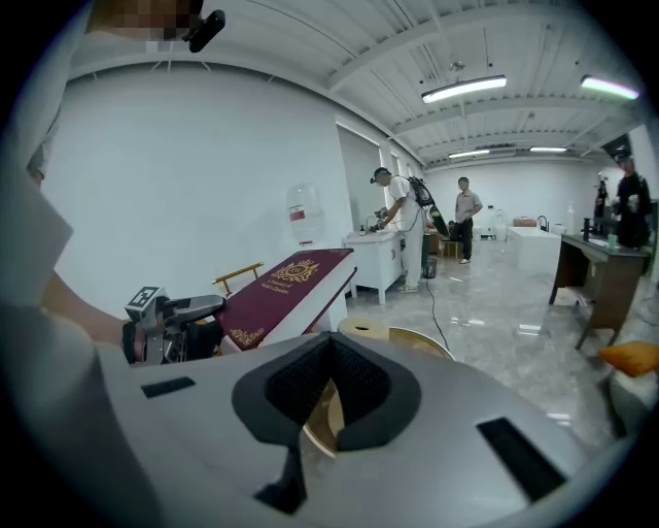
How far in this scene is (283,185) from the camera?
138.4 cm

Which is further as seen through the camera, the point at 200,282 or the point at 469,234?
the point at 469,234

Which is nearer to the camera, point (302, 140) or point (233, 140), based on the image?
point (233, 140)

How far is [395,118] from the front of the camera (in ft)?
8.021

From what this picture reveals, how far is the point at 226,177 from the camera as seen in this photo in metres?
1.024

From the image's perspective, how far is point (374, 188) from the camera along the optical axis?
2.916 meters

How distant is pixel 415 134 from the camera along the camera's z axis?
3.070m

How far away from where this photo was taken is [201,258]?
0.941 m

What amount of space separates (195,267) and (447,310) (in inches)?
91.08

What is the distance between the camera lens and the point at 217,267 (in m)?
1.024

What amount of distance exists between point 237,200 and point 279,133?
85.9cm

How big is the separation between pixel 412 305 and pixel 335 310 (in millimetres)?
999

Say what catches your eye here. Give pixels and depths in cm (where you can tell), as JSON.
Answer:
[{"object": "book", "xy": [290, 291]}, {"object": "seat", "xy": [407, 339], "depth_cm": 63.8}]

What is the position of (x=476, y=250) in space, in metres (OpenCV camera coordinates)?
(3.795, -0.205, 3.206)

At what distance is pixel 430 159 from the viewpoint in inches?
172.30

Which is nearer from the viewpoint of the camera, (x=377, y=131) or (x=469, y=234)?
(x=469, y=234)

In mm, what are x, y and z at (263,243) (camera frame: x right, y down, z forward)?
(-581, -121, 1277)

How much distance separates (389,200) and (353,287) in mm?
2336
